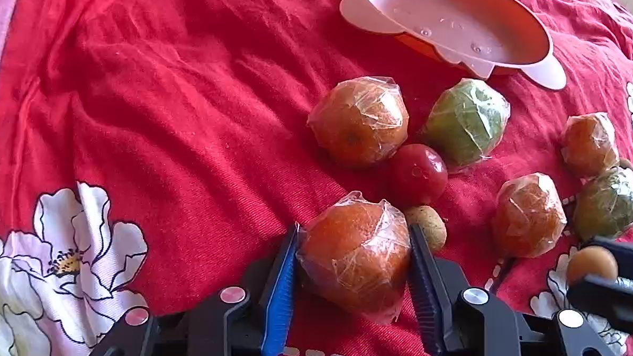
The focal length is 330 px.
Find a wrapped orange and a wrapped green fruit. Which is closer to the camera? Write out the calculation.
Wrapped orange: pixel (355, 260), depth ≈ 9.5 cm
Wrapped green fruit: pixel (467, 120), depth ≈ 14.3 cm
Comparison: 9.5 < 14.3
Answer: wrapped orange
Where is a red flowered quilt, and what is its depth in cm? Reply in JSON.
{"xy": [140, 72], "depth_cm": 14.5}
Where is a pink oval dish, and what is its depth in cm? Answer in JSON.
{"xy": [458, 22], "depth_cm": 23.8}
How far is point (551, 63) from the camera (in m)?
0.190
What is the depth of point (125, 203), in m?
0.108
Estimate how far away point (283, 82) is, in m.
0.168
